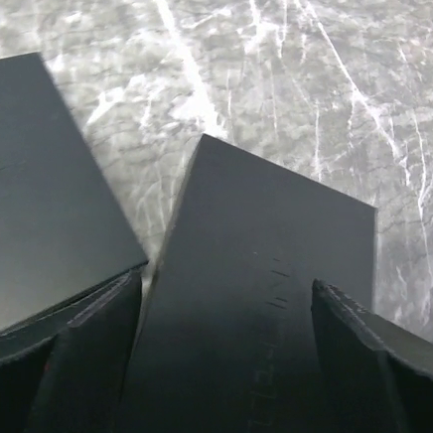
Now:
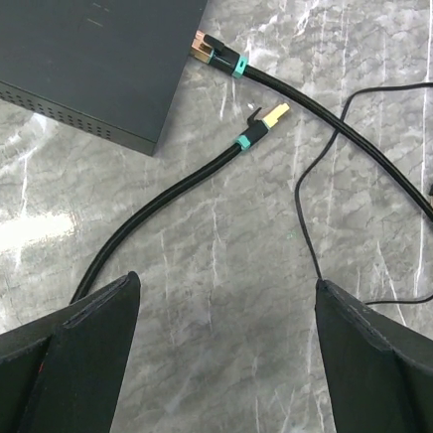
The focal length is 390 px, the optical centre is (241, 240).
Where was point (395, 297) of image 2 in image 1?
out of view
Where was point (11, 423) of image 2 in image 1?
on the gripper
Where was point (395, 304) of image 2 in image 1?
out of view
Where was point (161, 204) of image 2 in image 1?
out of view
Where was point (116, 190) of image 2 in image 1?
out of view
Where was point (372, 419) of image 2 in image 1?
on the gripper
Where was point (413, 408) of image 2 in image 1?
on the gripper
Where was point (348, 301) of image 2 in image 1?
on the gripper
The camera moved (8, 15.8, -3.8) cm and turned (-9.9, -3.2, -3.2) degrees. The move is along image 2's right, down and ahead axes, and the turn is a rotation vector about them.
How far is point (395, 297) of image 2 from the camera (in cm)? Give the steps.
In image 1: out of view, so can't triangulate
Estimated depth ~ 27.0 cm
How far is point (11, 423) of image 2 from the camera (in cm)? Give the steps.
In image 1: it moves with the camera, so can't triangulate
Estimated depth ~ 6.9 cm
